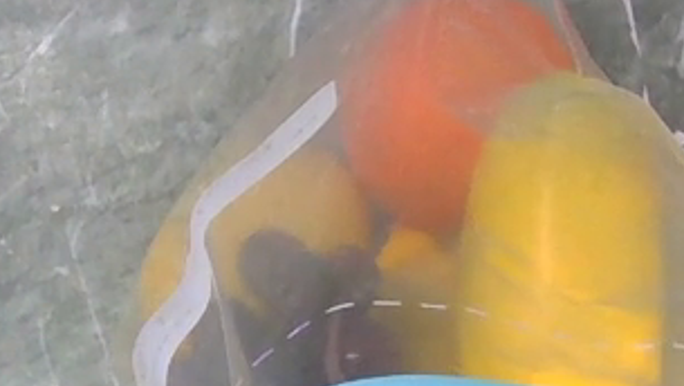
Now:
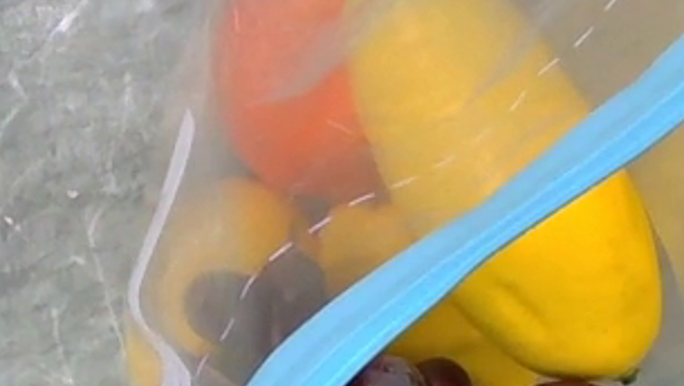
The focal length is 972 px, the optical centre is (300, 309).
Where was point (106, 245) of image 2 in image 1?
[88, 256]
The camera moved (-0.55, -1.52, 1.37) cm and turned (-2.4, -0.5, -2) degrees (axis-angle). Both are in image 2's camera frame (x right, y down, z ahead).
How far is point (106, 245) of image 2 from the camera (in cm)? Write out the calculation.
Match in image 1: (88, 256)
Lens distortion: small
Corrected for the turn = (88, 256) rotated by (2.4, 0.5, 2) degrees = (99, 208)
Shift in y = 208 - 245 = -37 px
Pixels from centre = 208 - 309 = -101 px
Depth = (focal length * move down - pixels from centre * move ahead) / shift = (972 * (-1.52) - (-101) * 1.37) / (-37) = (-1477.44 - (-138.37)) / (-37) = -1339.07 / (-37) = 36.2 cm
